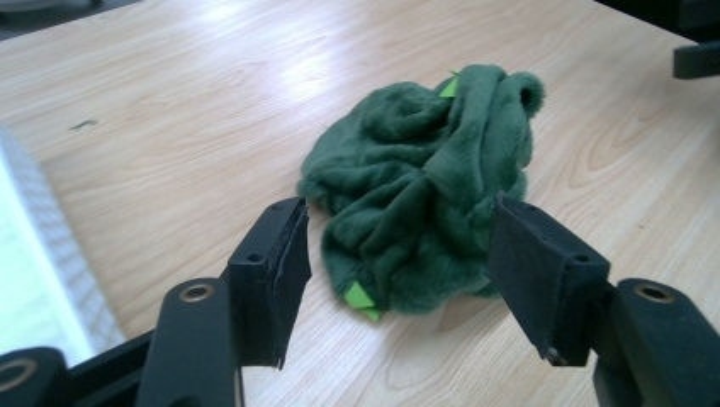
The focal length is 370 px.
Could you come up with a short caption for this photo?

A robot gripper hovers by a rumpled green cloth on a wooden-looking table.

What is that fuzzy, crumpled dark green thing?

A plush cloth

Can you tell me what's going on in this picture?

Two black gripper fingers reach toward a crumpled green cloth on a light wood-grain table, with part of a white object at the left edge.

what depth is point (x=418, y=160) at
Reply in plain English.

The distance between the lens and point (x=418, y=160) is 20.8 centimetres.

How far is point (x=84, y=250) beyond point (x=264, y=234) as seen from the camera? Reply in plain English.

How much farther point (x=84, y=250) is than point (x=264, y=234) from the camera: 14.7 centimetres.

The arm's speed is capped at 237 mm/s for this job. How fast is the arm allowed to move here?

The arm may move at up to 237 mm/s.

Estimate depth: the cloth at pixel (x=430, y=192). Reply in plain English.

From the viewpoint of this photo, the cloth at pixel (x=430, y=192) is 17.7 centimetres away.

